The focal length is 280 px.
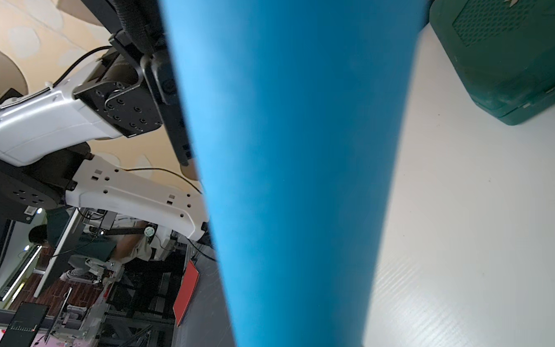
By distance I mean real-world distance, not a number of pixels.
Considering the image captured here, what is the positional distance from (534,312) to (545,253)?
0.041 m

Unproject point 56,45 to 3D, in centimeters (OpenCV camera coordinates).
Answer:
(-44.5, -24.2, 58.1)

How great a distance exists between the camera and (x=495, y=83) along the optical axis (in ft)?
0.751

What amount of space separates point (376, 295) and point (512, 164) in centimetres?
18.8

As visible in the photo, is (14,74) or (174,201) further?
(14,74)

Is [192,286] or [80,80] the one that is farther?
[192,286]

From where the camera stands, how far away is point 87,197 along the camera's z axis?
0.402m

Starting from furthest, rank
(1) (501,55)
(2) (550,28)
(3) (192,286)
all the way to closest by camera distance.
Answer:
(3) (192,286)
(1) (501,55)
(2) (550,28)

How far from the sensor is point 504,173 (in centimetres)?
24.1

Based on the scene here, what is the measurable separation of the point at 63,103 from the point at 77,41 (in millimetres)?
425

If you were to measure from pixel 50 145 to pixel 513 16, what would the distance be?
46.9 cm

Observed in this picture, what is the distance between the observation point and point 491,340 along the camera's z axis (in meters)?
0.209

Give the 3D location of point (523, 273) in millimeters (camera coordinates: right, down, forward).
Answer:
(190, 71, 204)

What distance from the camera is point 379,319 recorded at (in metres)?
0.305

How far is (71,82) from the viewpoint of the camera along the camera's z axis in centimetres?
26.9

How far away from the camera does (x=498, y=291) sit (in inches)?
8.46

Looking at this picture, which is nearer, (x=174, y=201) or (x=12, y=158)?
(x=12, y=158)

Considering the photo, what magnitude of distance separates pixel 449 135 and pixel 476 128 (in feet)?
0.095

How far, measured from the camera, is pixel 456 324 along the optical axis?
23.5 centimetres

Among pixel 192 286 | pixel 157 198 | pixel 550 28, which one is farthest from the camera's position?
pixel 192 286

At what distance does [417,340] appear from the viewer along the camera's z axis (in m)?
0.261

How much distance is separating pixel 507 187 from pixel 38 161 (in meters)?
0.515

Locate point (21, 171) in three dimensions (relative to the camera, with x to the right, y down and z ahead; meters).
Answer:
(-0.297, -0.002, 0.341)
